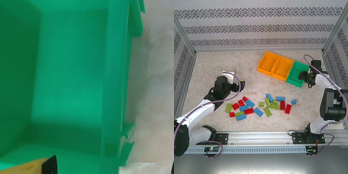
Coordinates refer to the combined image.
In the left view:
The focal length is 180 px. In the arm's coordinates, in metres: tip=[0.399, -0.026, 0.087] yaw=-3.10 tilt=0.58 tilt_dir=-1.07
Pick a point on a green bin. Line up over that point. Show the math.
Green bin: at (71, 77)
Where the gripper would land: (114, 166)
Gap right in the picture ≈ -0.064 m
Gap up in the picture ≈ 0.062 m
Picture right, in the arm's axes = (cos(yaw), sin(yaw)) = (cos(-3.10), sin(-3.10)) = (-0.999, -0.042)
Picture up, in the arm's axes = (-sin(yaw), cos(yaw)) = (0.042, -0.999)
Move = gap right * picture right + gap up * picture up = -0.064 * (-0.999, -0.042) + 0.062 * (0.042, -0.999) = (0.067, -0.059) m
Goal = tip + move = (0.399, -0.026) + (0.067, -0.059) = (0.466, -0.085) m
Length of the move = sqrt(0.067^2 + (-0.059)^2) = 0.089 m
Lined up before the move (within 0.02 m)? 0.089 >= 0.02, so no
